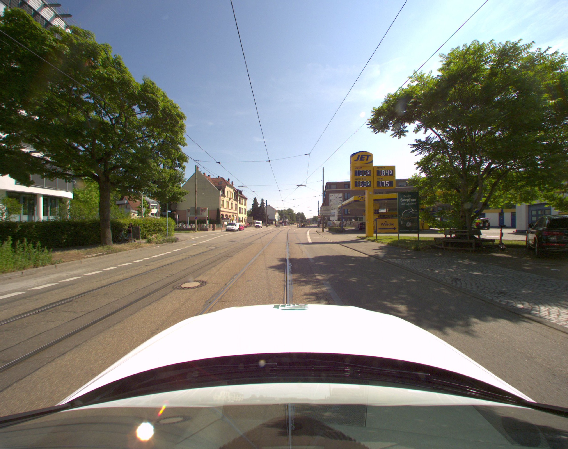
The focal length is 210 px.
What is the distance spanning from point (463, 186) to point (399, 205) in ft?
10.9

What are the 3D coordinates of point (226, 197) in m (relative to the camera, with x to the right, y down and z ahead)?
(-18.02, -7.55, 62.57)

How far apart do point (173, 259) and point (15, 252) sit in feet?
16.1

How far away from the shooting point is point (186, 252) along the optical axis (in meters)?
11.3

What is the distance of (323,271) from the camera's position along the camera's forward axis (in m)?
6.68

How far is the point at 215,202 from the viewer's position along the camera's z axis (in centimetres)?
5754

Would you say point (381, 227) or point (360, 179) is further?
point (360, 179)

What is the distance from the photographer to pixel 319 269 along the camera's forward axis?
689cm

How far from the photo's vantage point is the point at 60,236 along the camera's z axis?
12.6 m

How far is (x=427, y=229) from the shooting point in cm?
3019

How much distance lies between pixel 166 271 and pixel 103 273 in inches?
68.4

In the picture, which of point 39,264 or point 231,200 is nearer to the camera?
point 39,264

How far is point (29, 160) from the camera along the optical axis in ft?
31.6

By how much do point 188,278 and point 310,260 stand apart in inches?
179

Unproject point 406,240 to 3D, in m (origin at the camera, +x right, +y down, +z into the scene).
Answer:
(8.08, 1.16, 14.51)

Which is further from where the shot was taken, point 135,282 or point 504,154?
point 504,154

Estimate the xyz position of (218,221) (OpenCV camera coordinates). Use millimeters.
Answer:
(-18402, -550, 56166)

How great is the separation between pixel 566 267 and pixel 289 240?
1549 cm

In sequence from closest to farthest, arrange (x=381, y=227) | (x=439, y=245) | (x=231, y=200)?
1. (x=439, y=245)
2. (x=381, y=227)
3. (x=231, y=200)

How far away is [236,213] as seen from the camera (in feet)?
236

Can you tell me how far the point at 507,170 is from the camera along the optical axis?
1040cm

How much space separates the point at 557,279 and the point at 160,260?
12397mm

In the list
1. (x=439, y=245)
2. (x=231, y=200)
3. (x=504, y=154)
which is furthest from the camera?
(x=231, y=200)
